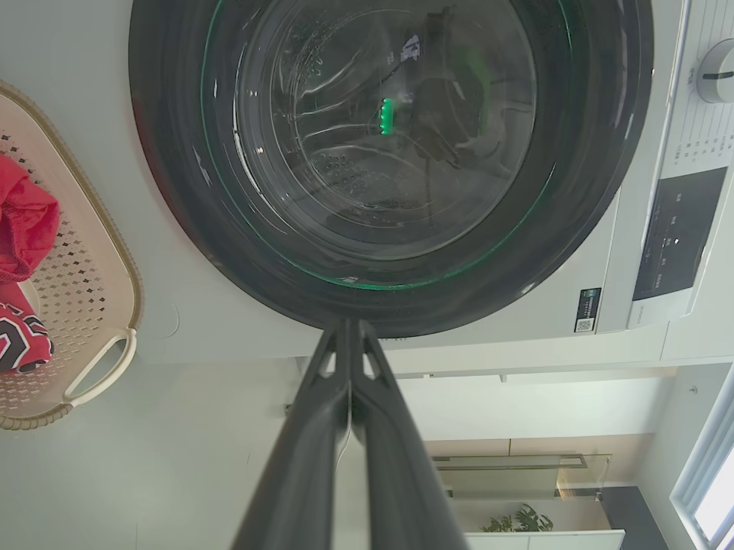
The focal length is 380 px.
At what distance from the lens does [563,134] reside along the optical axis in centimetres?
29.1

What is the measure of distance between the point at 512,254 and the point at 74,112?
1.455 ft

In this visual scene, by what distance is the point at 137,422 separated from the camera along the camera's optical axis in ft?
1.915

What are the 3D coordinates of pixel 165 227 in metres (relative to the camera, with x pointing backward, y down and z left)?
(-0.414, -0.053, 0.227)

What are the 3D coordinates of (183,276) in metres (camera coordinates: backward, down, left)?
(-0.452, 0.003, 0.225)

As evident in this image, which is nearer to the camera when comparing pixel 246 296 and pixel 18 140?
pixel 18 140

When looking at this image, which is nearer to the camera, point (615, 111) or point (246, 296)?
point (615, 111)

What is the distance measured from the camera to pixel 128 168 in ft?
1.232

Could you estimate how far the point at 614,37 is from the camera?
244 mm

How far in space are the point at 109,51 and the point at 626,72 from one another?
41.6cm

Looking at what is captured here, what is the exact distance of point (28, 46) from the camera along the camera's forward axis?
314 mm

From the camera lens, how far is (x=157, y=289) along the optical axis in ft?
1.525

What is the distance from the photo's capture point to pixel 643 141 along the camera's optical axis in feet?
0.951

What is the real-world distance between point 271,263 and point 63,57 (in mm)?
269

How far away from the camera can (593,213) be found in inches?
12.31

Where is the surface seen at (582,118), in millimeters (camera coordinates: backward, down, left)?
(-276, -115, -158)

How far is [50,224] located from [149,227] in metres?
0.097

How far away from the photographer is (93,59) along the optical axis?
0.321 m

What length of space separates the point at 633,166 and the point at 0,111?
53.2 cm

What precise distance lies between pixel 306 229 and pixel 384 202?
0.092 meters
